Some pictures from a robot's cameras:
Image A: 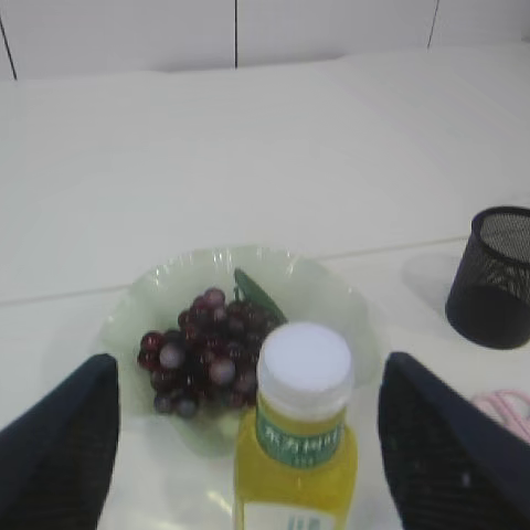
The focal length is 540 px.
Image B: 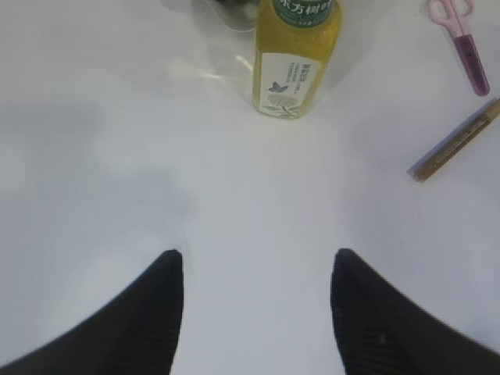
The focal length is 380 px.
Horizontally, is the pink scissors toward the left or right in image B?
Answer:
right
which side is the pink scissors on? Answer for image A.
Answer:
right
